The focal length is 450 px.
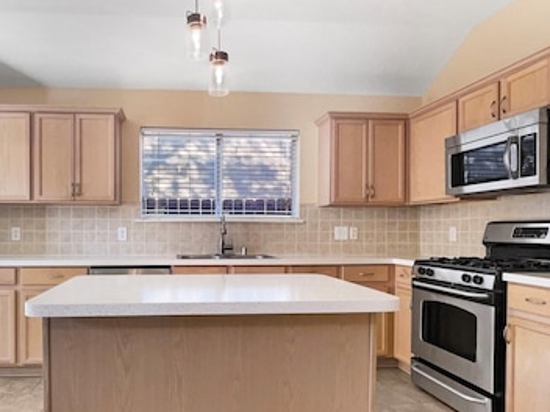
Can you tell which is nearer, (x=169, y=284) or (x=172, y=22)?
(x=169, y=284)

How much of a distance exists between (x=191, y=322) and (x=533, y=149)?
2273mm

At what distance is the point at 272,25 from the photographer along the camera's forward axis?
3726 millimetres

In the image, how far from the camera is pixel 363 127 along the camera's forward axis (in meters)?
4.21

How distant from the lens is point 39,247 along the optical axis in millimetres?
3773

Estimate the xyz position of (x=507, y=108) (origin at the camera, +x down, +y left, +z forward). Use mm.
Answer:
(-592, -1408, 3172)

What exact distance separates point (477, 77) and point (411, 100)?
2.42ft

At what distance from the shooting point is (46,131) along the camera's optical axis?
11.7 ft

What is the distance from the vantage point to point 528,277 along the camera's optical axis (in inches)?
101

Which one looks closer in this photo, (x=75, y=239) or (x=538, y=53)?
(x=538, y=53)

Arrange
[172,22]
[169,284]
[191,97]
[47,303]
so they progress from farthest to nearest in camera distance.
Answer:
[191,97] → [172,22] → [169,284] → [47,303]

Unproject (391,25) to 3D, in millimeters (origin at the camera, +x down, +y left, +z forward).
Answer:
(-1417, -876, 3916)

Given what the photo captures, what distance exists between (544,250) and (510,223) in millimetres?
314

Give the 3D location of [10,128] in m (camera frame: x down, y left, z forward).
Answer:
(-0.65, 2.22, 3.48)

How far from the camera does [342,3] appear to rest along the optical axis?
3595 mm

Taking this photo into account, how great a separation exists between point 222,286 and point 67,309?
2.22 ft

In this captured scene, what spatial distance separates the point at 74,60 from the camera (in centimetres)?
367

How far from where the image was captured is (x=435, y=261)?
332cm

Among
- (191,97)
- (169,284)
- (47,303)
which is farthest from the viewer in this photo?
(191,97)

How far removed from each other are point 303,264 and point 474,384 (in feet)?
4.63

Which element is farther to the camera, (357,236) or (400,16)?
(357,236)

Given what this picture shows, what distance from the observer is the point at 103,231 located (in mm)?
3935

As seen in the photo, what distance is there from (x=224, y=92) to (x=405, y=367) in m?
2.80
